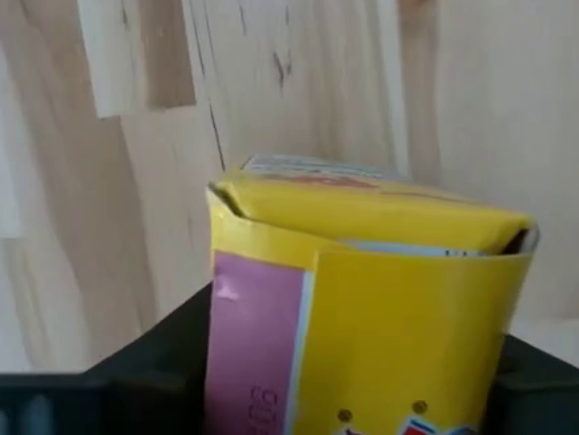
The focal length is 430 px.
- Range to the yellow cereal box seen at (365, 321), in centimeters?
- 6 centimeters
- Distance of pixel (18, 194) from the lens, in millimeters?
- 192 millimeters
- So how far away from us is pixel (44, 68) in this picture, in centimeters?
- 18 centimeters
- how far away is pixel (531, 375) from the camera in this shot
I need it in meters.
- 0.06 meters
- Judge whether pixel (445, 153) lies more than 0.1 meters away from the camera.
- yes
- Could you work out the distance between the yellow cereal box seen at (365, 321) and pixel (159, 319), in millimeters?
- 166 millimeters
